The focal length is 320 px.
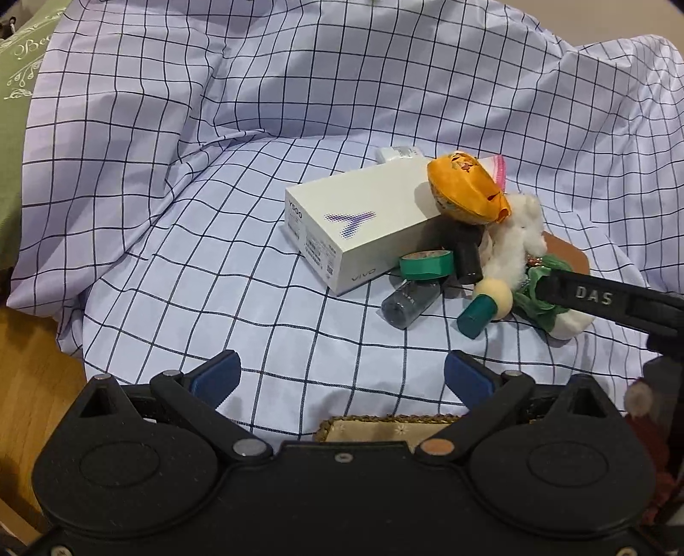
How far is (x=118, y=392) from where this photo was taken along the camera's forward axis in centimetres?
7.2

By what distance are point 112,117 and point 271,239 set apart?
0.23 metres

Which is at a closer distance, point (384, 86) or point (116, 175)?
point (116, 175)

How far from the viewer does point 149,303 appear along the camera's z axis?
243 millimetres

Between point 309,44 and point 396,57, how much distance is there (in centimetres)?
12.5

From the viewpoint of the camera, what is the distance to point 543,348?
241mm

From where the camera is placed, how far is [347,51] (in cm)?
34.8

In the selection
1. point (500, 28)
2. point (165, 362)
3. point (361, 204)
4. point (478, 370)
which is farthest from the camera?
point (500, 28)

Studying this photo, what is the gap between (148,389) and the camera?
0.271 feet

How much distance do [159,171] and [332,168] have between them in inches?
8.58

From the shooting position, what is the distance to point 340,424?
0.21 m

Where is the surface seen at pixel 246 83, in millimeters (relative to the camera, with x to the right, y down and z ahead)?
(-140, -278, 373)

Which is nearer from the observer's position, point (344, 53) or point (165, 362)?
point (165, 362)

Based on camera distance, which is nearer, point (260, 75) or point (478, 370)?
point (478, 370)

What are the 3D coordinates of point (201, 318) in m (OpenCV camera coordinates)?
(-0.119, 0.032, 0.243)

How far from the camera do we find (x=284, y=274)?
27.7 centimetres

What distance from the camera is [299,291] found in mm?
266

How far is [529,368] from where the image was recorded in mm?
230

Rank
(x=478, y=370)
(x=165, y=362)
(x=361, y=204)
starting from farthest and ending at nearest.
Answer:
(x=361, y=204)
(x=165, y=362)
(x=478, y=370)

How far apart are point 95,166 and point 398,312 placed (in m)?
0.33

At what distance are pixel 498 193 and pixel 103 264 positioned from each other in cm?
38.6

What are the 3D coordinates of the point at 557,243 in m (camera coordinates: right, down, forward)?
(0.256, -0.044, 0.325)
